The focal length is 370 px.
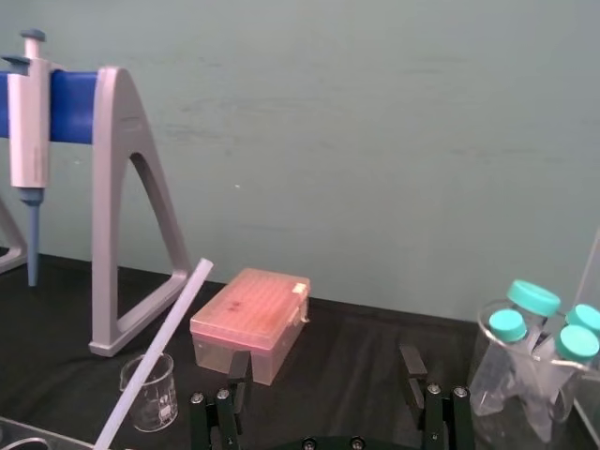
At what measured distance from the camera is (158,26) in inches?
26.79

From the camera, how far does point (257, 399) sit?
32.5 cm

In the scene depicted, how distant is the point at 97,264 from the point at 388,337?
310mm

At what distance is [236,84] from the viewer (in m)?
0.683

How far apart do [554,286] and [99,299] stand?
0.724 metres

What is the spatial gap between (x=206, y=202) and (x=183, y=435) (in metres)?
0.558

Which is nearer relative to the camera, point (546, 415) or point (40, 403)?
point (546, 415)

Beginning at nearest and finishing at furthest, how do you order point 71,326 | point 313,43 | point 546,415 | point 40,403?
point 546,415 → point 40,403 → point 71,326 → point 313,43

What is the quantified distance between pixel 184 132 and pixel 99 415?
1.862 ft

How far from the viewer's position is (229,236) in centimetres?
80.6

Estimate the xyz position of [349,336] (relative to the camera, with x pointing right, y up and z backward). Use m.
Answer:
(0.050, -0.116, -0.408)

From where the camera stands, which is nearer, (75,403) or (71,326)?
(75,403)

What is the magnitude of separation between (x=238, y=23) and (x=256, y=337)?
0.562m

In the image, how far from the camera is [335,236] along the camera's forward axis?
2.433ft

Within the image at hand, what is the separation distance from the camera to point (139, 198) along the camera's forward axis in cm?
81.3

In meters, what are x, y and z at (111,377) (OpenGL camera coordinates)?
(-0.181, -0.138, -0.344)

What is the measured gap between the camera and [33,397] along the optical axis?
1.057 feet

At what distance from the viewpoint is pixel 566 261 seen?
2.113 feet

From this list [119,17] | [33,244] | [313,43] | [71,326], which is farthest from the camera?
[119,17]

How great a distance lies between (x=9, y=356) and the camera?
36.8 centimetres

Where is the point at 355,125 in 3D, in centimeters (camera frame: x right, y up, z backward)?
(9.2, 18.8, -65.6)

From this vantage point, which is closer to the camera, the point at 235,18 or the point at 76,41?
the point at 235,18

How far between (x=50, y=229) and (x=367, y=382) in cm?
90.8
